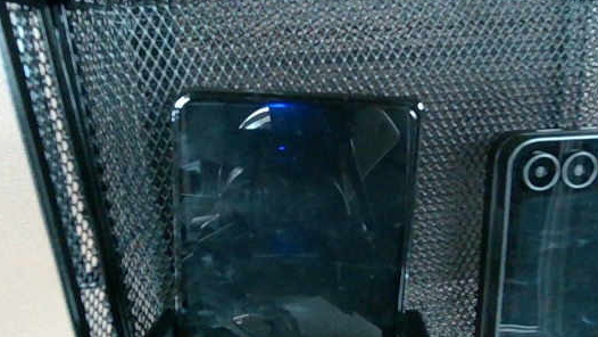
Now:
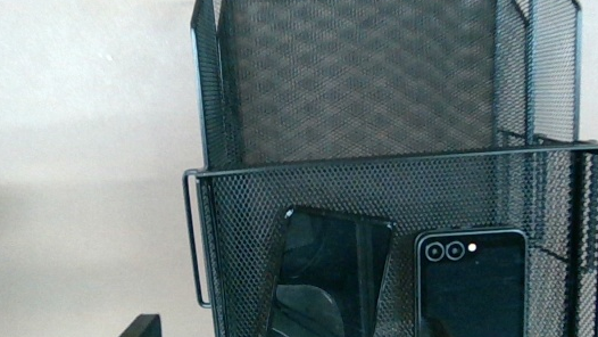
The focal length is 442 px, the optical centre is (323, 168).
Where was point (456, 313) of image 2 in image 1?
[567, 288]
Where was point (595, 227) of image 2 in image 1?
out of view
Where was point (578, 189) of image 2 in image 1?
out of view
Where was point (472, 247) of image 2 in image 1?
out of view
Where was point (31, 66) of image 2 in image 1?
out of view
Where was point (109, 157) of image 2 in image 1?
out of view
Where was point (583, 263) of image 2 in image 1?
out of view
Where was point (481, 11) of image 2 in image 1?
out of view
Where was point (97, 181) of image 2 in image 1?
out of view
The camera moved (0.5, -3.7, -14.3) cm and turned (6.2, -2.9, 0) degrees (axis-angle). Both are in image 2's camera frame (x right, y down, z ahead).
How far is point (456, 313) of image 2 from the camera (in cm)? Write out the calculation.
In image 1: (567, 288)
Lens distortion: small
With the camera's turn undone = (567, 288) rotated by (-6.2, 2.9, 0) degrees = (607, 346)
Parallax in x = 607 - 456 = 151 px
Pixels from centre = 607 - 323 = 284 px
Depth = (focal length * move right - pixels from centre * move ahead) / parallax = (442 * 0.5 - 284 * (-14.3)) / 151 = (221 - (-4061.2)) / 151 = 4282.2 / 151 = 28.4 cm
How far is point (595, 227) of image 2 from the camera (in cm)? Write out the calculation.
In image 1: out of view, so can't triangulate
Depth ~ 27.8 cm
